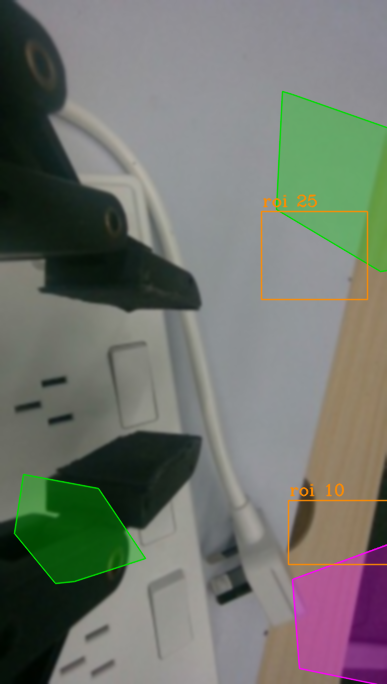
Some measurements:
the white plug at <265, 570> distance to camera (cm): 13.9
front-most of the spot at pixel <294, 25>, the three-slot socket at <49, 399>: three-slot socket at <49, 399>
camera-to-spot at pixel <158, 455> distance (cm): 8.5
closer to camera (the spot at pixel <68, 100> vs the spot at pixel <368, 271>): spot at pixel <68, 100>
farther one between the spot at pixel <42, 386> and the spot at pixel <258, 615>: spot at pixel <258, 615>
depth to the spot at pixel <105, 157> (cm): 14.9
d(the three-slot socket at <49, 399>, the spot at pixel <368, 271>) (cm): 23.5
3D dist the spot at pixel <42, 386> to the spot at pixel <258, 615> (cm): 16.2
